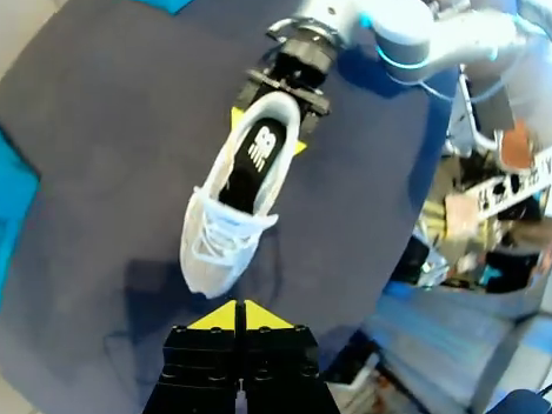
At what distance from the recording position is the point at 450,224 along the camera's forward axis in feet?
4.775

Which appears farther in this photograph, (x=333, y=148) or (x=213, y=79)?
(x=333, y=148)

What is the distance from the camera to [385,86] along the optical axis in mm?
460

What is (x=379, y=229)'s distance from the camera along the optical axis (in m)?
0.439

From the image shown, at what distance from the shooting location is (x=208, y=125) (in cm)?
37.0

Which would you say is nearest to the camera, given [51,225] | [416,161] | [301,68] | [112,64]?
[301,68]

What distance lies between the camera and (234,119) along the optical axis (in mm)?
330

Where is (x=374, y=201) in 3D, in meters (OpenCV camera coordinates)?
(0.185, -0.010, 0.438)

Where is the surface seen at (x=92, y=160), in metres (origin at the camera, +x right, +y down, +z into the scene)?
(-0.297, -0.078, 0.321)

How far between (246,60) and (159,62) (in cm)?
15.6

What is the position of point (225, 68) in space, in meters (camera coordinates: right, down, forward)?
(-0.081, -0.241, 0.378)

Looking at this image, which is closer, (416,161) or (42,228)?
(42,228)

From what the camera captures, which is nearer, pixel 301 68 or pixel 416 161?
pixel 301 68

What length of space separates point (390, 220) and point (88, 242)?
0.539m

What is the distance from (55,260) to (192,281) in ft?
0.877

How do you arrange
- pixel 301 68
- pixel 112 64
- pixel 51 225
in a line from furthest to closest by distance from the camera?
1. pixel 112 64
2. pixel 51 225
3. pixel 301 68

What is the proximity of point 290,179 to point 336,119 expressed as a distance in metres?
0.146

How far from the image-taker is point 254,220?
281 millimetres

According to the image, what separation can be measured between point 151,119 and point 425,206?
161.2 cm

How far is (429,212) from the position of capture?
143.4 centimetres

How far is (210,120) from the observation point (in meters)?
0.371

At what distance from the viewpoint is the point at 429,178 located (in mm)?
478

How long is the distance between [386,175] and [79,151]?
0.558 meters
